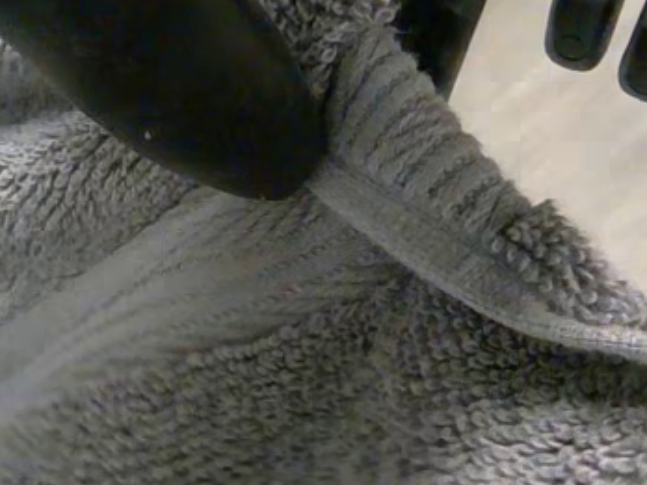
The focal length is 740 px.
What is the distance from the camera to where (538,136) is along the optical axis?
57.4 cm

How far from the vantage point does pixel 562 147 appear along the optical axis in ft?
1.852

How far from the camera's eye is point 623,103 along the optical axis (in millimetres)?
547

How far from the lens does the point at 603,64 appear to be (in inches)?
22.04

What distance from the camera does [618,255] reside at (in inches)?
21.17

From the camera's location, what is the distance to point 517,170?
0.579m

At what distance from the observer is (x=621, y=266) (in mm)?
536

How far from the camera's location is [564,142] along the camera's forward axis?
56.4 cm
